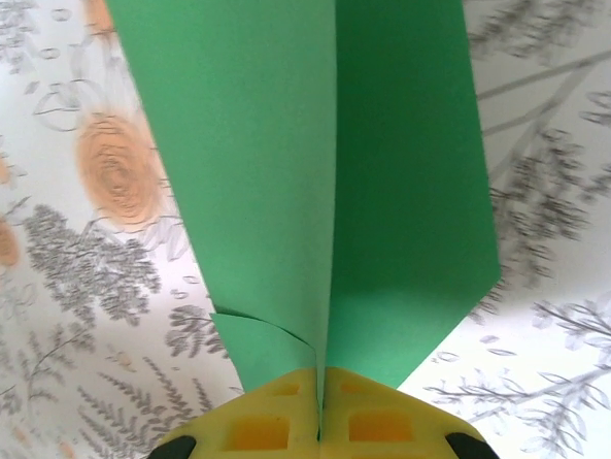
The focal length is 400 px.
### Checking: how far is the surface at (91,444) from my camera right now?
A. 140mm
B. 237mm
B. 237mm

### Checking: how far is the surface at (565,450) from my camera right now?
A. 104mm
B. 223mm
A. 104mm

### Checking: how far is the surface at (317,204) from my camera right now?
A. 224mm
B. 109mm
B. 109mm

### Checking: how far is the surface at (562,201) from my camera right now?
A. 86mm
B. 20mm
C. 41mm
A. 86mm

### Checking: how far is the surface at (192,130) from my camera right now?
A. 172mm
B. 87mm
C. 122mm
C. 122mm

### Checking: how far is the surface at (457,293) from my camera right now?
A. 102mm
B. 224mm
A. 102mm

